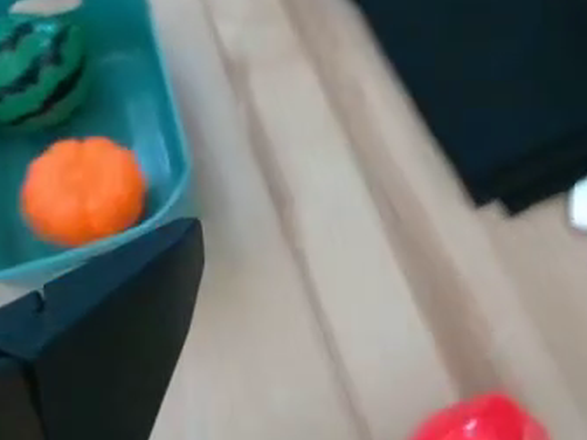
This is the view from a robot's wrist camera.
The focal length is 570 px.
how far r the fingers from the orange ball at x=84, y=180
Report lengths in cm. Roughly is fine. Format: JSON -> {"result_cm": 18}
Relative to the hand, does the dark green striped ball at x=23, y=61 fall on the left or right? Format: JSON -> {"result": "left"}
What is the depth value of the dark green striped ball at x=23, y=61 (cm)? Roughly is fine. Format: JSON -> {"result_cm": 25}
